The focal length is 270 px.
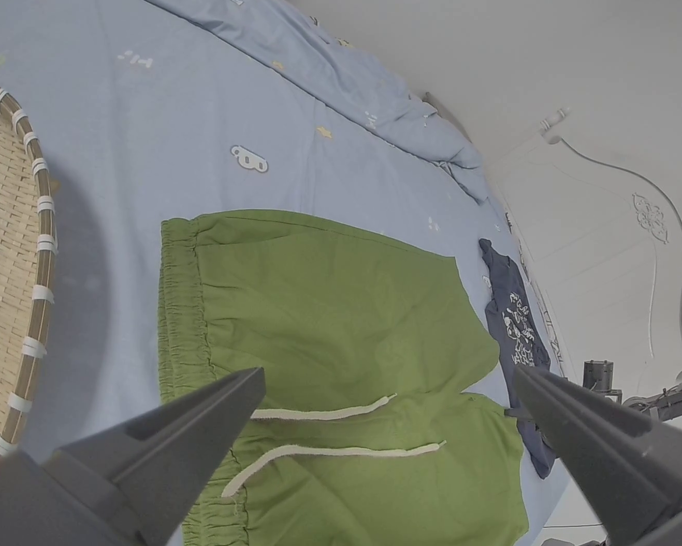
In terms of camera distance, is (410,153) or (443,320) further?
(410,153)

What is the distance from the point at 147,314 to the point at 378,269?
0.897ft

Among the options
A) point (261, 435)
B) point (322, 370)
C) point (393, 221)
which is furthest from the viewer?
point (393, 221)

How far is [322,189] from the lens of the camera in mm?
379

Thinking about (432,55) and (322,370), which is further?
(432,55)

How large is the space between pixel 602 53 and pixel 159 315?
195.4cm

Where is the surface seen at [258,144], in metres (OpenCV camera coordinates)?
(-0.116, -0.170, 0.336)

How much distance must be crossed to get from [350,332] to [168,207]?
8.52 inches

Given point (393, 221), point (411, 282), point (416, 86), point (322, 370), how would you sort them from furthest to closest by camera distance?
point (416, 86) → point (393, 221) → point (411, 282) → point (322, 370)

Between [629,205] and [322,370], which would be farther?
[629,205]

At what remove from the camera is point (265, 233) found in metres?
0.278

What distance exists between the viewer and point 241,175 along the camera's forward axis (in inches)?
11.80

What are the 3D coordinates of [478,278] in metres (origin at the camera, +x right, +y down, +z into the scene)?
(0.328, 0.019, 0.594)

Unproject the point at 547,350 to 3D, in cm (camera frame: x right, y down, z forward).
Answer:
(61.3, 25.7, 65.9)

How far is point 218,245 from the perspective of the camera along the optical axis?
0.239 m

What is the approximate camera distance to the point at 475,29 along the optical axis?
975 mm

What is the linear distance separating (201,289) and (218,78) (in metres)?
0.337

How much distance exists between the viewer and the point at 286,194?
0.333 meters

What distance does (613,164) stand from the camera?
0.673m

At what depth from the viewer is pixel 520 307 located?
2.240 ft

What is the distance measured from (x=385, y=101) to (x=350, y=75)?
11.6 cm

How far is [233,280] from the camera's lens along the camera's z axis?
226 mm

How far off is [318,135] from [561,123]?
128.9 centimetres
